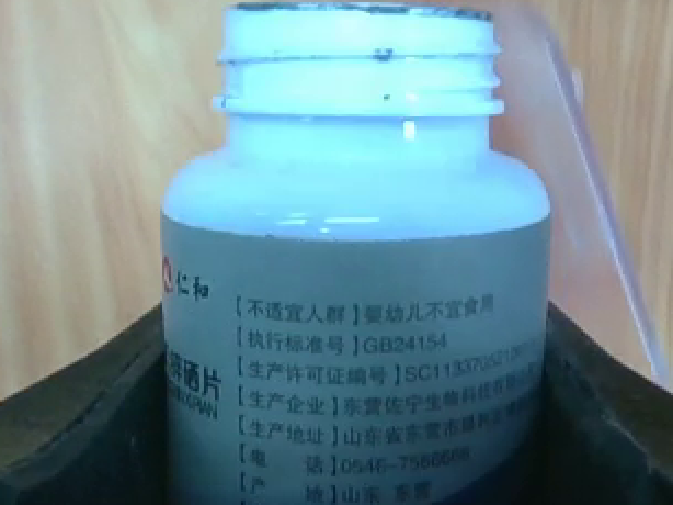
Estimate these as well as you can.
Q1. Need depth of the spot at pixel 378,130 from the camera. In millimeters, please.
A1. About 91 millimeters.

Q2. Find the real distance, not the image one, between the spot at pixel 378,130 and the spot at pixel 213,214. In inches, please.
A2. About 0.8 inches.

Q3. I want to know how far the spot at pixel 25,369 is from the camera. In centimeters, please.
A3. About 27.5 centimeters.

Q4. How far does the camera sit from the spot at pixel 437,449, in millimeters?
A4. About 94 millimeters.

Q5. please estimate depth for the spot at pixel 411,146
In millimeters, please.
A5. About 92 millimeters.

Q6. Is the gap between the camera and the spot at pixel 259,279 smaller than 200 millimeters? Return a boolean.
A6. True

